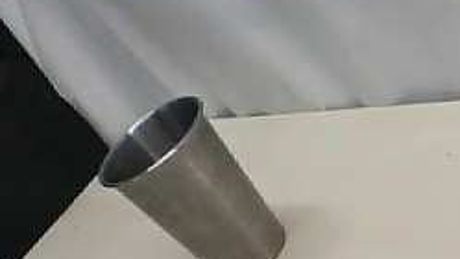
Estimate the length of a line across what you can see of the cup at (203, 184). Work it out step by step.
Real size ≈ 14.1 cm
Edges: (131, 126), (281, 246)
Size in the image = √((281 − 131)² + (246 − 126)²) = 192 px
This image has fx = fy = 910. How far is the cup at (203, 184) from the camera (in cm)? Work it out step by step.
Depth = focal length × real size / size in the image = 910 × 14.1 / 192 = 66.8 cm
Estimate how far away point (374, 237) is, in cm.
62.5
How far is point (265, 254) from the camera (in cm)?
67.1
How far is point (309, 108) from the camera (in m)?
0.811
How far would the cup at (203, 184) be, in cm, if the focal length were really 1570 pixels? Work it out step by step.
Depth = focal length × real size / size in the image = 1570 × 14.1 / 192 = 115.3 cm
